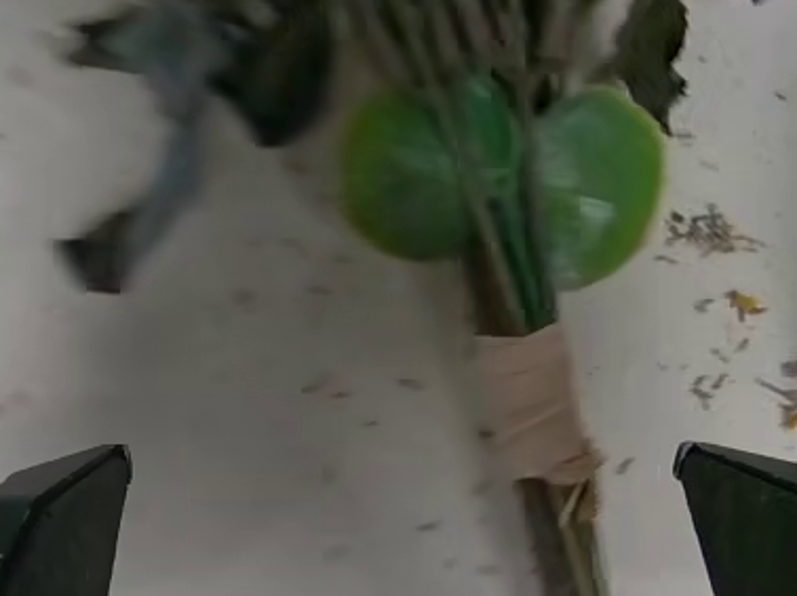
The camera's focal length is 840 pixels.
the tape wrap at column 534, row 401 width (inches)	0.5
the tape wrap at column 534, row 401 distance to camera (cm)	12.4
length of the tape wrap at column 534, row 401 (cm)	2.3
